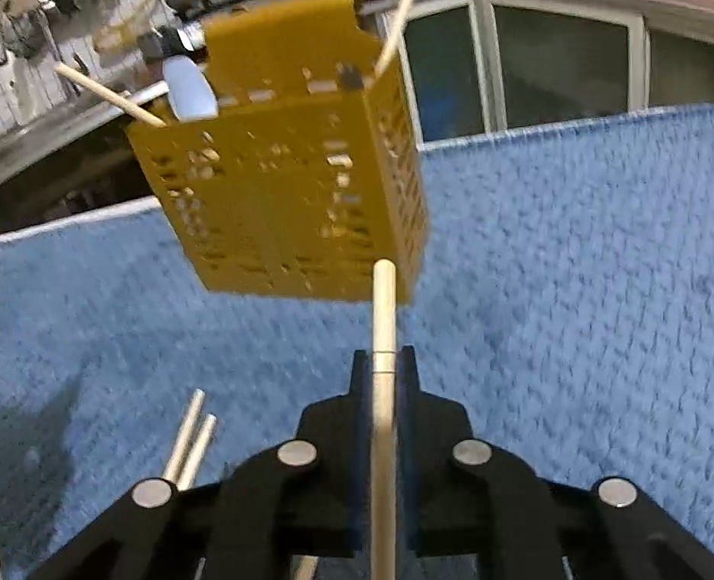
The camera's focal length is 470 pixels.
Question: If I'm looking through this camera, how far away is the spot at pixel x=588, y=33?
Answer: 35.0in.

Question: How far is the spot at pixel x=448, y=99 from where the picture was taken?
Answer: 51.0in.

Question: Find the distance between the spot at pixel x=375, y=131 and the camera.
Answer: 8.2in.

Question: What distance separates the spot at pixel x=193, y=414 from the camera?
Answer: 9.7in.

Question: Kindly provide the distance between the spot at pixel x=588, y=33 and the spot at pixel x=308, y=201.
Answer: 40.1in.

